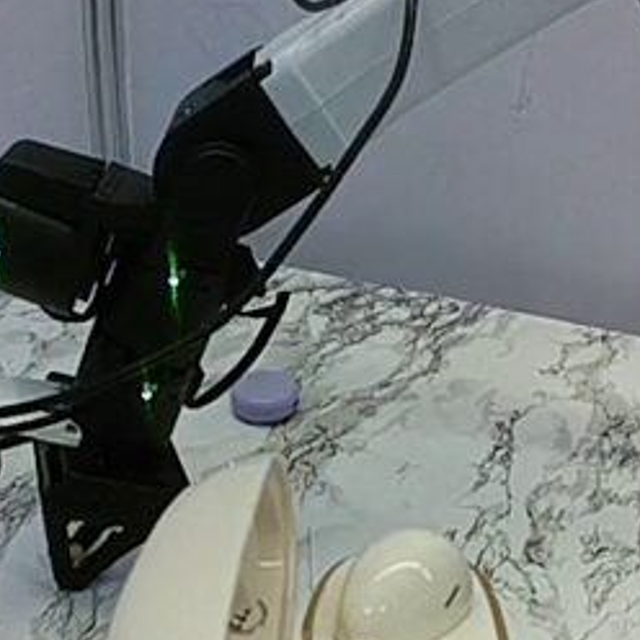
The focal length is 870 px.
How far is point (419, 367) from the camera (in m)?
0.68
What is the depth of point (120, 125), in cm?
91.1
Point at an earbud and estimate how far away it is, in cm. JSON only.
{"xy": [411, 584], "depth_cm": 9.4}
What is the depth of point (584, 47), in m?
0.71
